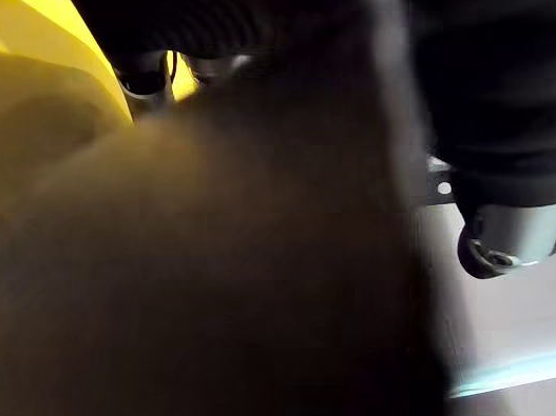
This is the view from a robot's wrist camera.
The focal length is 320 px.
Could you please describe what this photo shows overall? A large, dark brownish shape, badly blurred, fills most of the view. Bright yellow shows at the upper left, and dark parts with metallic ends reach in from the top and right. Behind them on the right is a pale surface with a bright bluish-white streak near the bottom.
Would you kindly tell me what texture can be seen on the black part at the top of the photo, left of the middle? It has a ribbed texture, with a row of fine ridges.
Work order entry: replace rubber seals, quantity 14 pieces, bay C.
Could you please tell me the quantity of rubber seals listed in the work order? 14 pieces
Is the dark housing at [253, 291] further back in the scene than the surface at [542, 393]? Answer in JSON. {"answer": false}
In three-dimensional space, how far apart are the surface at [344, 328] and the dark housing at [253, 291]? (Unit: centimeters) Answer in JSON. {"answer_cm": 1.4}
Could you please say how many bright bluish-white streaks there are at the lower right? There is one bright streak there.
